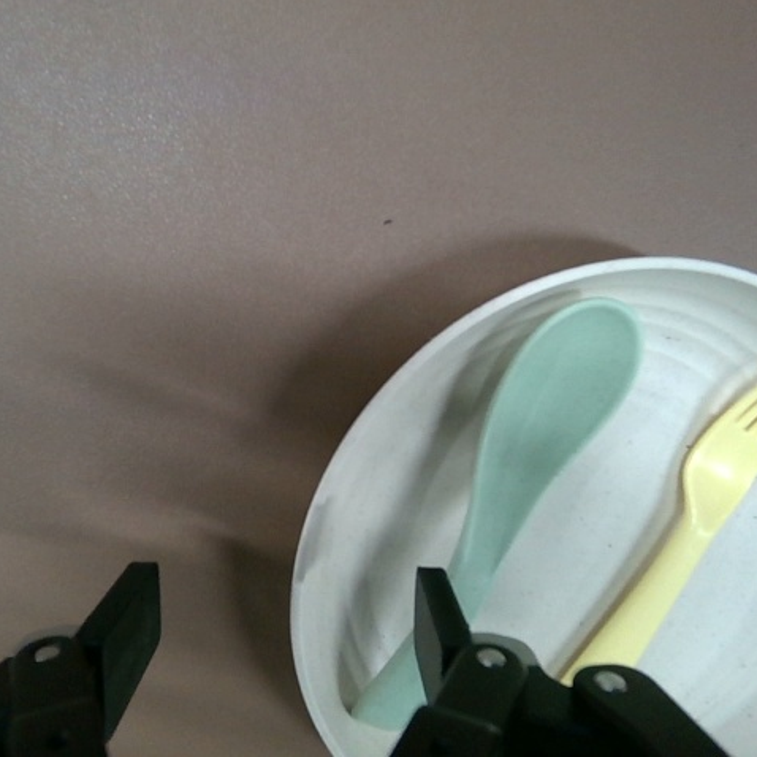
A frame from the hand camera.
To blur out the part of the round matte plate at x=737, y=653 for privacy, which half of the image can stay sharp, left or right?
left

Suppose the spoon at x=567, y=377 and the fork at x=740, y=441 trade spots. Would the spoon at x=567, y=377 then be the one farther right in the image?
yes

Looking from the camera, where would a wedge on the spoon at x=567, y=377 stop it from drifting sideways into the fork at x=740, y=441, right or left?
right

